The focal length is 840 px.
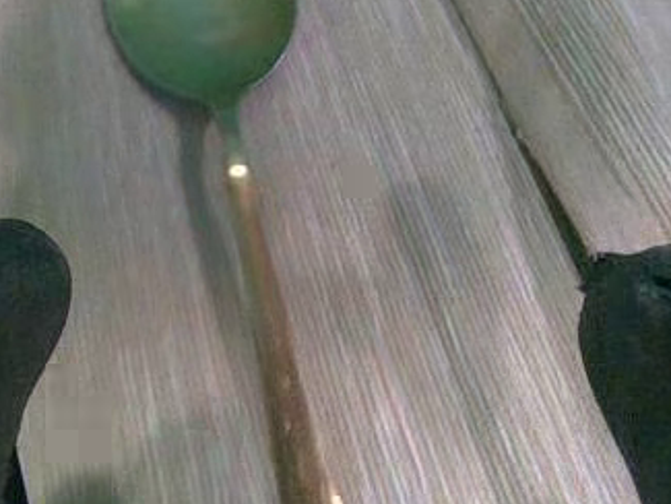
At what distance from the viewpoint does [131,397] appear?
16.1 centimetres

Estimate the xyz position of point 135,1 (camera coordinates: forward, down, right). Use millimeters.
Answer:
(190, -59, -47)

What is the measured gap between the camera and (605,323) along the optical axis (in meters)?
0.098

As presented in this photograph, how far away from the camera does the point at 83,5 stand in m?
0.195

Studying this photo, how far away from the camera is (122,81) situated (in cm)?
18.7

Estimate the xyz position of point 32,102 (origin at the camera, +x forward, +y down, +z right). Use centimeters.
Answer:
(18.4, -3.4, -6.9)

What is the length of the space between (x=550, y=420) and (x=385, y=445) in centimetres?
3.1

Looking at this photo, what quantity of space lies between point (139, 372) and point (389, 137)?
0.240 feet

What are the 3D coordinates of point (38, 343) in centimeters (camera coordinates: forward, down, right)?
(8.9, 1.0, -3.2)

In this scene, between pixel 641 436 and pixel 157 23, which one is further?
pixel 157 23

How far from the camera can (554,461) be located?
0.161 metres

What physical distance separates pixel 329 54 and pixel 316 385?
3.02 inches

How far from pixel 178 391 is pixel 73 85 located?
76mm

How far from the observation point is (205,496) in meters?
0.155

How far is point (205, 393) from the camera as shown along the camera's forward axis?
6.37 inches

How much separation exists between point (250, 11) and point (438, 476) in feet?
0.353

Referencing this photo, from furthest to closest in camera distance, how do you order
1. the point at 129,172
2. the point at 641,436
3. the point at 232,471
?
the point at 129,172 → the point at 232,471 → the point at 641,436

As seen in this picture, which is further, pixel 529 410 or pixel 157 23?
pixel 157 23

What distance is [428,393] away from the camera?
6.47 inches

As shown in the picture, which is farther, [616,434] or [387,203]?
[387,203]

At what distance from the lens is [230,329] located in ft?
0.547

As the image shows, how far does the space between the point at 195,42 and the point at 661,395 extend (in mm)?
131

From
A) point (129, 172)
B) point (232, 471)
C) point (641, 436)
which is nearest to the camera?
point (641, 436)
